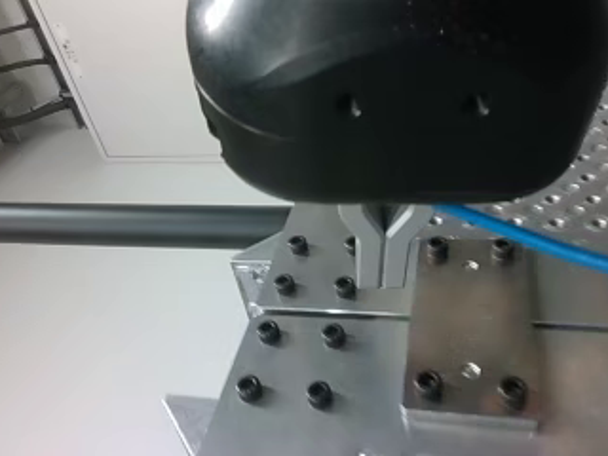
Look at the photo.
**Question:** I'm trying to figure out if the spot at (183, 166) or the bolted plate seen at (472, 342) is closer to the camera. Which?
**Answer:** The bolted plate seen at (472, 342).

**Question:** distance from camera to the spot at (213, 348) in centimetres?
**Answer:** 116.7 cm.

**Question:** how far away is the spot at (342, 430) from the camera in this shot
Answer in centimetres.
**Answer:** 21.5 cm.

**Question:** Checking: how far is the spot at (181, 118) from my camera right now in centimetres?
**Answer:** 168.7 cm.

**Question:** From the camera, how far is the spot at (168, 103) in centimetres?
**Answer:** 166.5 cm.

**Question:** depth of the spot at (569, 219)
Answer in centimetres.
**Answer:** 28.7 cm.

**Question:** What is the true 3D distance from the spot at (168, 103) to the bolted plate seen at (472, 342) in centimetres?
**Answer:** 155.5 cm.

